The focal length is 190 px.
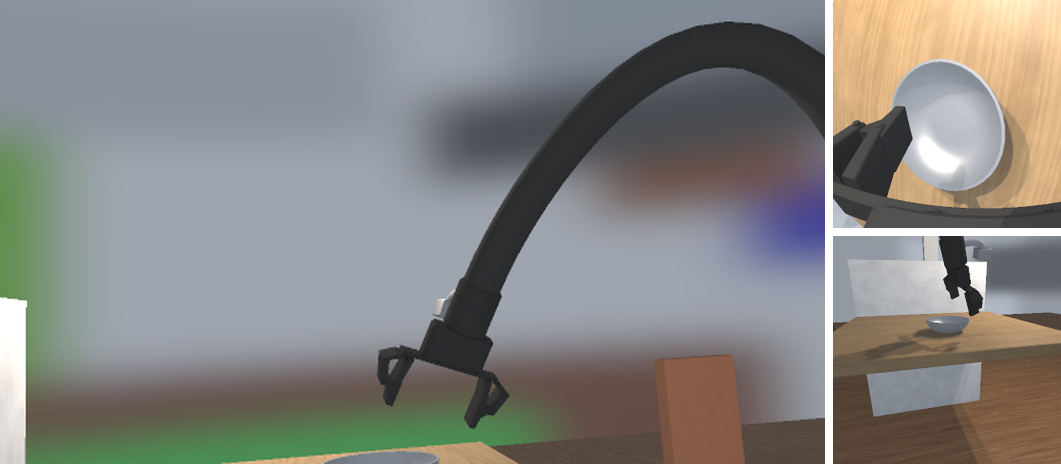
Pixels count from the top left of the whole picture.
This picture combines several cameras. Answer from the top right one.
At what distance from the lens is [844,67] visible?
36.0 cm

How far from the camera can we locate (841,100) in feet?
1.226

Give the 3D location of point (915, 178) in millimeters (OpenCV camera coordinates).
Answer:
(-50, 98, 280)

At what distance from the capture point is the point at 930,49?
0.779 ft

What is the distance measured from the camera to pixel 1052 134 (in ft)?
0.569

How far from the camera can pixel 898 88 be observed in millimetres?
219

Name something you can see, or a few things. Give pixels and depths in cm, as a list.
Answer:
- bowl (950, 124): 22.9 cm

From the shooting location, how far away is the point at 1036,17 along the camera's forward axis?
0.536 feet

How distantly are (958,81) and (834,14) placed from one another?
0.417 m

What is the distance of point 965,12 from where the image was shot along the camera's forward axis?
0.673ft

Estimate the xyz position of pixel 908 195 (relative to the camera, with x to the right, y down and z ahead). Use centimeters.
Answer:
(-6.6, 13.4, 29.5)

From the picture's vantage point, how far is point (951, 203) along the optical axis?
252mm
